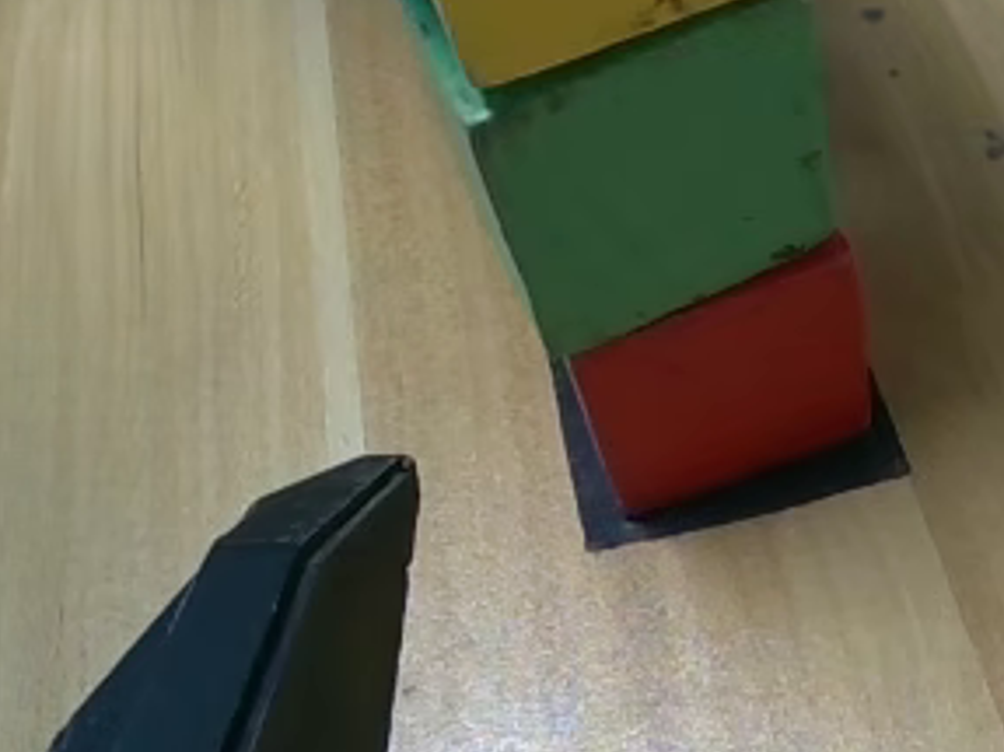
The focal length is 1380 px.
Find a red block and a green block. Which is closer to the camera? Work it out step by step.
Red block: pixel (739, 382), depth ≈ 18.8 cm
Green block: pixel (655, 169), depth ≈ 15.7 cm
Depths: 15.7 < 18.8
Answer: green block
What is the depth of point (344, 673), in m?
0.10
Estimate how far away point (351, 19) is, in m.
0.28
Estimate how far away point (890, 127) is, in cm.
24.3
